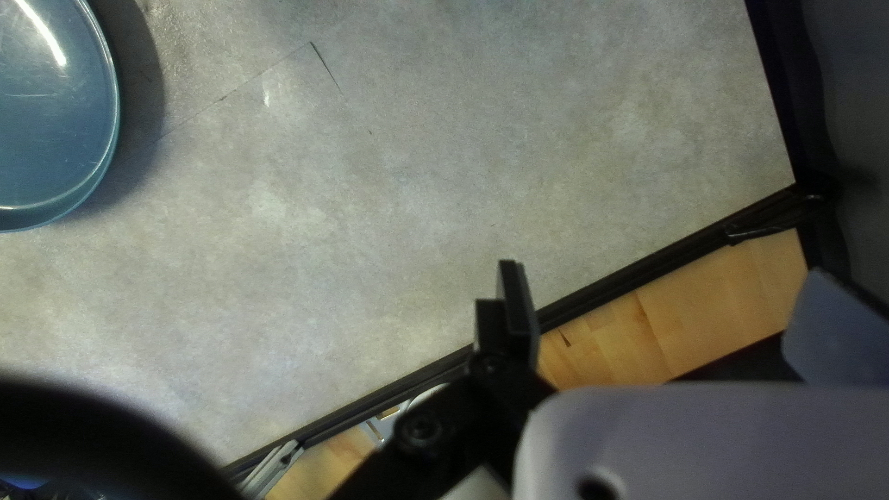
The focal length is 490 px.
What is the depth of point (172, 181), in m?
0.408
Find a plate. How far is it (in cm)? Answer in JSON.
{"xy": [52, 120], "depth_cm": 38.5}
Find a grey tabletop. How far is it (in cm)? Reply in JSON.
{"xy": [389, 204], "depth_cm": 42.2}
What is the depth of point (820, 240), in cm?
43.8
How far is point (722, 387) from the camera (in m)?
0.077
